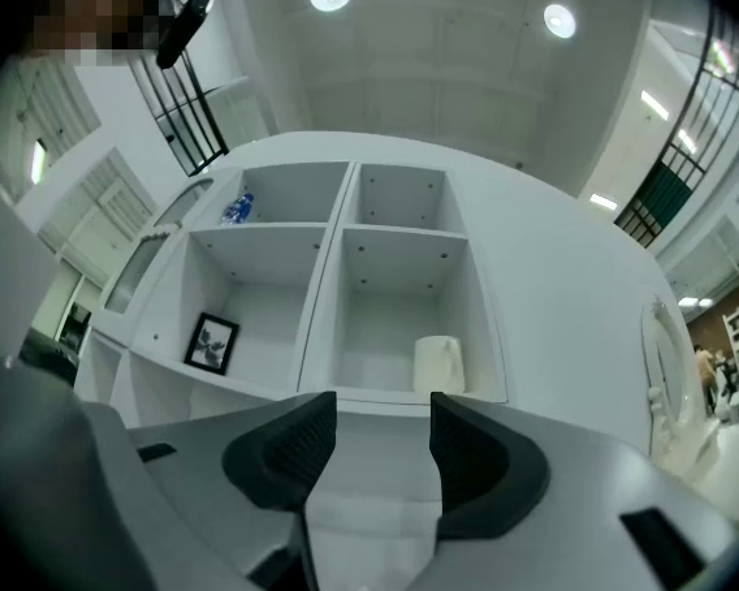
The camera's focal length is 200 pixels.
Input: depth from camera for the spot at [305, 357]
Answer in centimeters.
Output: 26.2 centimetres
Input: What's the camera's distance to the spot at [547, 346]? Answer in centimeters.
Output: 44.5 centimetres
Input: If you measured from the camera, would the spot at [453, 129] or the spot at [207, 372] be closer?
Output: The spot at [207, 372]
Input: Depth to the spot at [290, 331], please. Answer in centimeters.
Output: 53.2 centimetres
Input: What's the range from the camera to the spot at [377, 281]? Answer in centimeters.
Output: 53.6 centimetres
Input: Given 20 centimetres, is the spot at [335, 287] nearer the camera than that? True or false?
Output: False
Input: How far off is the spot at [335, 287] from the spot at [290, 331]? Answer in centimeters.
Output: 26.4 centimetres
